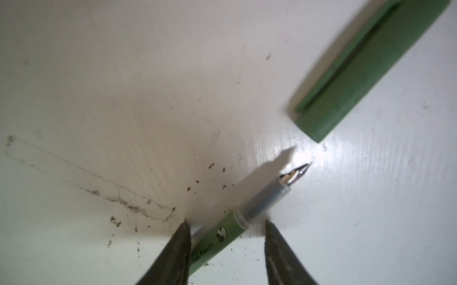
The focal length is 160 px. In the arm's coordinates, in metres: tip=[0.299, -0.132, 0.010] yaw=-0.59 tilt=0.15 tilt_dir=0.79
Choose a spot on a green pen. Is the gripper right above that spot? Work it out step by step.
Green pen: pixel (222, 231)
Where the gripper would land: (226, 233)
Error right in the image ≈ -0.002 m
Error up in the image ≈ 0.008 m
Image right, in the arm's axes = (cos(yaw), sin(yaw)) = (cos(-0.59), sin(-0.59)) = (0.831, -0.556)
Image up, in the arm's axes = (-sin(yaw), cos(yaw)) = (0.556, 0.831)
Move = error right × image right + error up × image up = -0.002 × (0.831, -0.556) + 0.008 × (0.556, 0.831) = (0.003, 0.008) m
New position = tip + move = (0.299, -0.132) + (0.003, 0.008) = (0.302, -0.124) m
Distance to move = √(0.003² + 0.008²) = 0.009 m
Lined up (within 0.02 m)? 0.009 < 0.02, so yes
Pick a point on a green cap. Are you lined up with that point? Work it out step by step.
Green cap: pixel (366, 73)
Where the gripper would land: (226, 233)
Error right in the image ≈ 0.050 m
Error up in the image ≈ 0.082 m
Image right, in the arm's axes = (cos(yaw), sin(yaw)) = (cos(-0.59), sin(-0.59)) = (0.831, -0.556)
Image up, in the arm's axes = (-sin(yaw), cos(yaw)) = (0.556, 0.831)
Move = error right × image right + error up × image up = 0.050 × (0.831, -0.556) + 0.082 × (0.556, 0.831) = (0.087, 0.040) m
New position = tip + move = (0.299, -0.132) + (0.087, 0.040) = (0.386, -0.092) m
Distance to move = √(0.087² + 0.040²) = 0.096 m
Lined up (within 0.02 m)? 0.096 ≥ 0.02, so no
